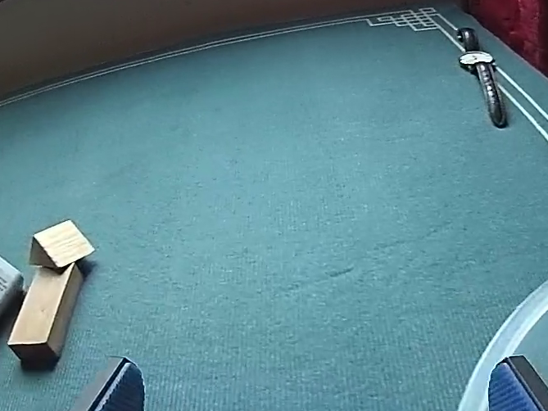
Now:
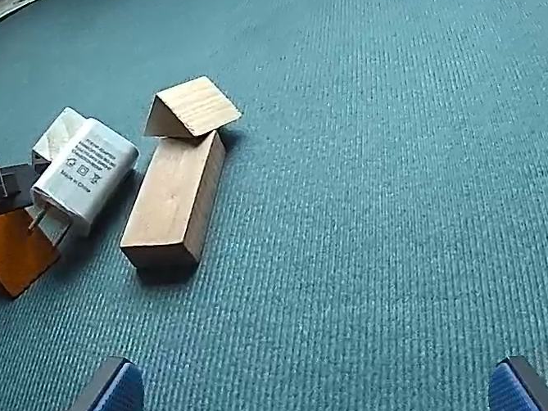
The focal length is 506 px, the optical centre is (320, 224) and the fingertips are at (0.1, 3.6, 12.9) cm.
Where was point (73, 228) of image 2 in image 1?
out of view
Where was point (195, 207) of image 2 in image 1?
[56, 318]
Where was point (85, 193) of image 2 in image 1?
out of view
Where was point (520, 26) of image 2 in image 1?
[314, 163]
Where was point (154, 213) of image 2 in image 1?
[30, 321]
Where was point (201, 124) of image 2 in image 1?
[64, 257]
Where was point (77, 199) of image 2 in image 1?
out of view
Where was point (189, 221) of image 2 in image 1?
[51, 328]
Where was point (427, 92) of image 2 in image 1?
[226, 227]
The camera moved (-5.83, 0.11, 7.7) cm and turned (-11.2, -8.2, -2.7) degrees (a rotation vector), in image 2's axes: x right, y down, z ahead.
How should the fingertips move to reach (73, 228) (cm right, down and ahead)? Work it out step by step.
In image 1: out of view, so can't triangulate
Estimated depth: about 18.8 cm
Right of the camera: about -10.0 cm
Down from the camera: about 0.1 cm
Offset = (right, down, depth) - fingertips = (-10.0, 0.1, 18.8) - (0.1, 3.6, 12.9) = (-10.1, -3.5, 5.9) cm
Between the fingers? no
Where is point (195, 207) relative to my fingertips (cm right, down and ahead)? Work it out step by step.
In image 1: (56, 318)
Lens distortion: too large to triangulate
Estimated depth: about 18.1 cm
Right of the camera = (x - centre x) * depth / focal length = (195 - 320) * 18.1 / 506 = -4.5 cm
Down from the camera = (y - centre y) * depth / focal length = (207 - 224) * 18.1 / 506 = -0.6 cm
Offset = (right, down, depth) - fingertips = (-4.5, -0.6, 18.1) - (0.1, 3.6, 12.9) = (-4.6, -4.2, 5.2) cm
Between the fingers? no
